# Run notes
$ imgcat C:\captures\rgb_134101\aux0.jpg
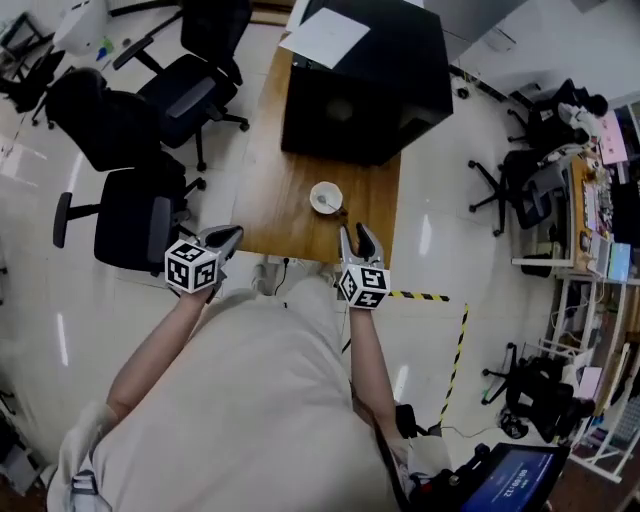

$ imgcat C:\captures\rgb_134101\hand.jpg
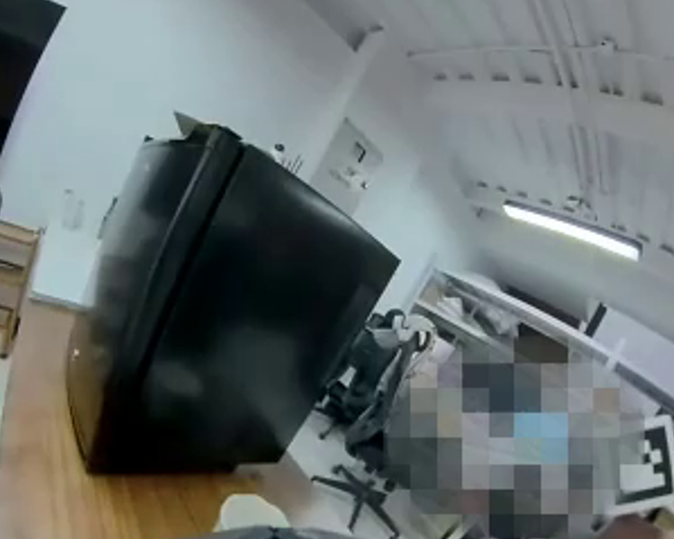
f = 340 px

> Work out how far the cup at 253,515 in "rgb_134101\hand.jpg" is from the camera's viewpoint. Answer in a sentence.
Relative to the camera, the cup at 253,515 in "rgb_134101\hand.jpg" sits at a depth of 0.37 m.
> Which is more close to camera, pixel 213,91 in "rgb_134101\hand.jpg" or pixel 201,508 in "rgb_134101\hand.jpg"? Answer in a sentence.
Of pixel 213,91 in "rgb_134101\hand.jpg" and pixel 201,508 in "rgb_134101\hand.jpg", the camera is closer to pixel 201,508 in "rgb_134101\hand.jpg".
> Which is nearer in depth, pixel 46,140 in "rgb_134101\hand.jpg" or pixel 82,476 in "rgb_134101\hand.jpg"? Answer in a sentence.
Between pixel 46,140 in "rgb_134101\hand.jpg" and pixel 82,476 in "rgb_134101\hand.jpg", the one that comes first in depth is pixel 82,476 in "rgb_134101\hand.jpg".
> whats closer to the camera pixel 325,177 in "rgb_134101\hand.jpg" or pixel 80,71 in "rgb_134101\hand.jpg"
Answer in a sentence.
Of the two, pixel 325,177 in "rgb_134101\hand.jpg" and pixel 80,71 in "rgb_134101\hand.jpg", the one nearest the camera is pixel 80,71 in "rgb_134101\hand.jpg".
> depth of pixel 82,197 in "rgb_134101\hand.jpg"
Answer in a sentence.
Pixel 82,197 in "rgb_134101\hand.jpg" has a depth from the camera of 1.56 m.
